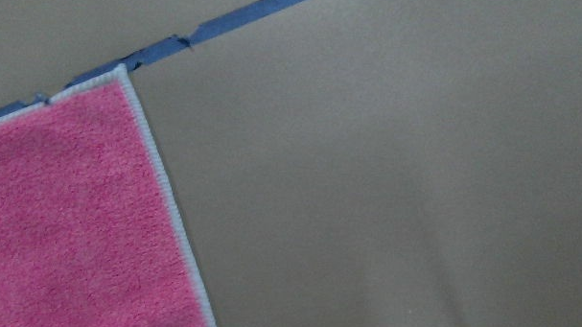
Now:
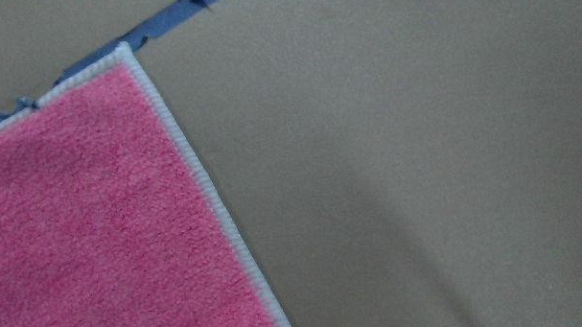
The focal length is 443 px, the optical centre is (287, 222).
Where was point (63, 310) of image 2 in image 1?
[44, 260]
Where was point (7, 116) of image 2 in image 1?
[26, 105]
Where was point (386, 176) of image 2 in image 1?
[301, 204]
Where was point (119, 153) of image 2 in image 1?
[104, 150]
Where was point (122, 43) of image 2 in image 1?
[120, 65]
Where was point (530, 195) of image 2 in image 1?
[407, 238]
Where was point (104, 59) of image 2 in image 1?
[104, 75]
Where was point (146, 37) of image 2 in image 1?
[140, 63]
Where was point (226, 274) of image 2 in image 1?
[168, 256]
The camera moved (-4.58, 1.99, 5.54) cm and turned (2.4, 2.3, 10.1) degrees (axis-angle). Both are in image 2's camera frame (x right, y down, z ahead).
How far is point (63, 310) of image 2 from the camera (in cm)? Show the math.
In image 1: (44, 260)
Lens distortion: small
Corrected for the turn = (44, 260) rotated by (-2.4, -2.3, -10.1) degrees = (31, 325)
Parallax in x = 31 - 63 = -32 px
Pixels from centre = 31 - 287 = -256 px
Depth = (focal length * move right - pixels from centre * move ahead) / parallax = (443 * (-4.58) - (-256) * 5.54) / (-32) = (-2028.94 - (-1418.24)) / (-32) = -610.7 / (-32) = 19.1 cm
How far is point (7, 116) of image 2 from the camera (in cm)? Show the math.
In image 1: (26, 105)
Lens distortion: small
Corrected for the turn = (26, 105) rotated by (-2.4, -2.3, -10.1) degrees = (-12, 172)
Parallax in y = 172 - 116 = 56 px
Pixels from centre = 172 - 222 = -50 px
Depth = (focal length * move down - pixels from centre * move ahead) / parallax = (443 * 1.99 - (-50) * 5.54) / 56 = (881.57 - (-277)) / 56 = 1158.57 / 56 = 20.7 cm
